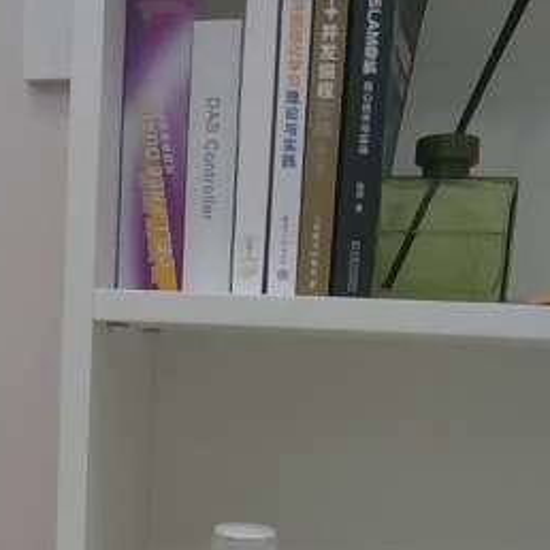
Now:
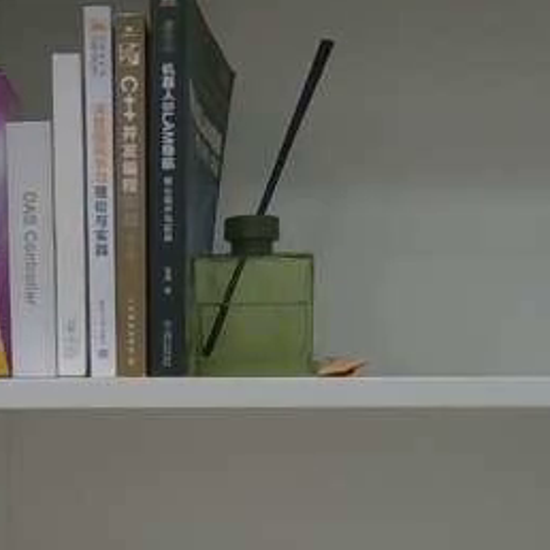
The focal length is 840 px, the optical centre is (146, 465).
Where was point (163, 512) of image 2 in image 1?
[313, 462]
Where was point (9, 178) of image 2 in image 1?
[193, 80]
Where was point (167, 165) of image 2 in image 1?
[368, 68]
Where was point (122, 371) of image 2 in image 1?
[302, 293]
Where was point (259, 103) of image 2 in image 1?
[453, 21]
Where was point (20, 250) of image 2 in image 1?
[199, 159]
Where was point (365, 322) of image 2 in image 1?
out of view
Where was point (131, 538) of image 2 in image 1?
[277, 487]
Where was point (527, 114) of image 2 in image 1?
out of view
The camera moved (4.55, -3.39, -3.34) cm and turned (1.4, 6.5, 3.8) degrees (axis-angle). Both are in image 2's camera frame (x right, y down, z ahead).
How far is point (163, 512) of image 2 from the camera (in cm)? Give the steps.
In image 1: (313, 462)
Lens distortion: small
Corrected for the turn = (313, 462) rotated by (-1.4, -6.5, -3.8) degrees = (216, 475)
Parallax in x = 216 - 163 = 53 px
Pixels from centre = 216 - 146 = 70 px
Depth = (focal length · move right - pixels from centre · move ahead) / parallax = (840 · 4.55 - 70 · (-3.34)) / 53 = (3822 - (-233.8)) / 53 = 4055.8 / 53 = 76.5 cm
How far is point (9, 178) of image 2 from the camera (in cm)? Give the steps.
In image 1: (193, 80)
Lens distortion: small
Corrected for the turn = (193, 80) rotated by (-1.4, -6.5, -3.8) degrees = (73, 105)
Parallax in y = 105 - 178 = -73 px
Pixels from centre = 105 - 465 = -360 px
Depth = (focal length · move down - pixels from centre · move ahead) / parallax = (840 · (-3.39) - (-360) · (-3.34)) / (-73) = (-2847.6 - 1202.4) / (-73) = -4050 / (-73) = 55.5 cm
